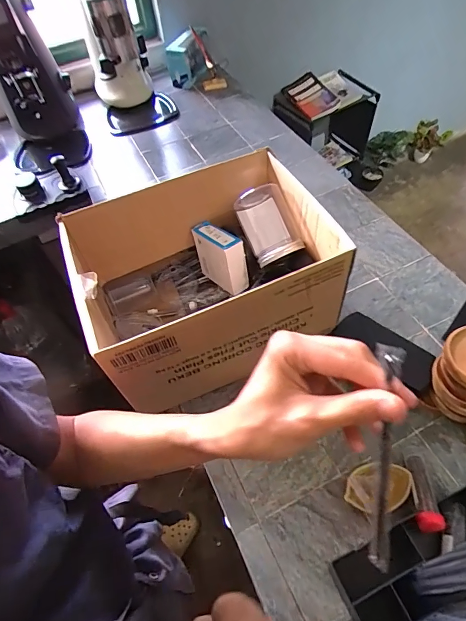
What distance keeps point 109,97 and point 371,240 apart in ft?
3.57

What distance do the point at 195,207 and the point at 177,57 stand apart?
1.04m

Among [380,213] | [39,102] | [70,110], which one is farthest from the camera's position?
[70,110]

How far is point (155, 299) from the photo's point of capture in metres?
0.82

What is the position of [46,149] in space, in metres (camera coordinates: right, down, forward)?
(-0.609, -0.524, 1.277)

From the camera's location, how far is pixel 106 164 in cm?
144.7

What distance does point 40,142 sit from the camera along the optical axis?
50.09 inches

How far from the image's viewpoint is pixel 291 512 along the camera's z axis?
606 millimetres

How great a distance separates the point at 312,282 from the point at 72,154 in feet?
3.46

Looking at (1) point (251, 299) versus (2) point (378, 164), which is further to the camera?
(2) point (378, 164)

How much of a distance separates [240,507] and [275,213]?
0.54 m

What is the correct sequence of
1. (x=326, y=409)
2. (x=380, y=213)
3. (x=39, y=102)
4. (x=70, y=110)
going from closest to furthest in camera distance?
(x=326, y=409)
(x=380, y=213)
(x=39, y=102)
(x=70, y=110)

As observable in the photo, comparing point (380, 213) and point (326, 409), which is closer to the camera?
point (326, 409)

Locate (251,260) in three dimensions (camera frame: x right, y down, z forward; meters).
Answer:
(0.037, -0.099, 0.784)

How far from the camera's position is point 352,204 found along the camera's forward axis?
3.390 ft

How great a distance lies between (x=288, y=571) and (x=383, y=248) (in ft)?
2.31

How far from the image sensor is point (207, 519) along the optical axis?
1512mm

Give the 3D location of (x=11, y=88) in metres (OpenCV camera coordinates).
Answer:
(-0.655, -0.657, 1.159)

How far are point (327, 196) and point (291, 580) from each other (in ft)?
2.81

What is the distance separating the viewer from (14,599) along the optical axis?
285mm

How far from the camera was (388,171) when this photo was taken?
100.68 inches

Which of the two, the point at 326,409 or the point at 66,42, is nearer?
the point at 326,409

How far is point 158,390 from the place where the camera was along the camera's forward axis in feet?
2.09
